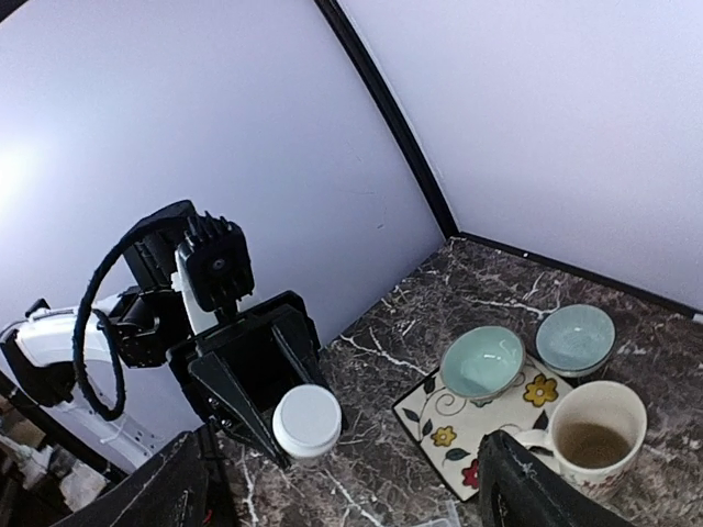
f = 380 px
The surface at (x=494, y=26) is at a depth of 0.42 metres.
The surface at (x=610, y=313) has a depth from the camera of 0.47 metres.
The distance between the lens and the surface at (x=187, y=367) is 0.22 metres.
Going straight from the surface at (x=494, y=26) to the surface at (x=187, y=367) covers 0.54 metres.
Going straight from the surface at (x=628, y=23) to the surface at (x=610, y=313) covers 0.40 metres.
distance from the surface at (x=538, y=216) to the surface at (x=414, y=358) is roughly 0.34 metres
